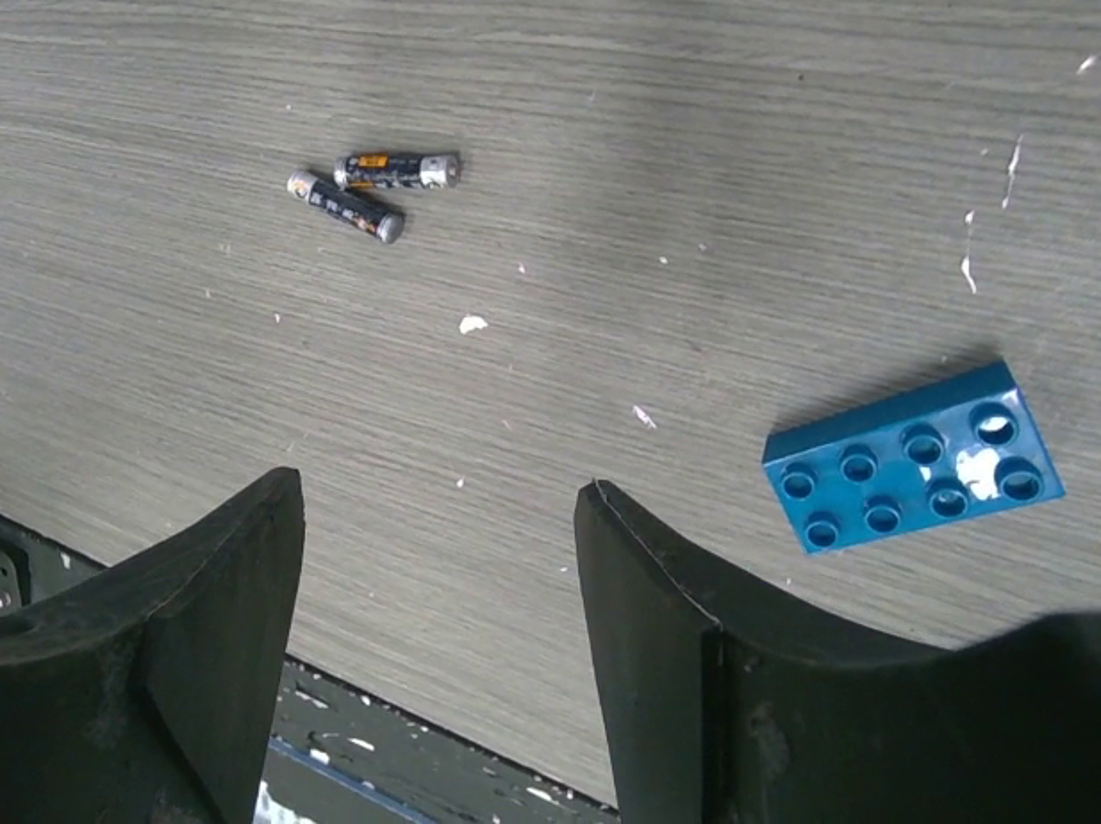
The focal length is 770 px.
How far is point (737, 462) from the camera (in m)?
0.241
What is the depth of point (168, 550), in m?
0.100
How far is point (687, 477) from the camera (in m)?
0.250
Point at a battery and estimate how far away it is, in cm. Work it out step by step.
Location: (368, 216)
Endpoints: (291, 176), (400, 233)
Size in pixels = √((400 - 291)² + (233 - 176)²) = 123 px
Real size ≈ 4.3 cm
Distance from the camera = focal length · real size / size in pixels = 770 · 4.3 / 123 = 26.9 cm
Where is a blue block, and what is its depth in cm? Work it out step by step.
Location: (925, 459)
Endpoints: (887, 397), (929, 526)
Size in pixels = √((929 - 887)² + (526 - 397)²) = 136 px
Real size ≈ 3.6 cm
Distance from the camera = focal length · real size / size in pixels = 770 · 3.6 / 136 = 20.4 cm
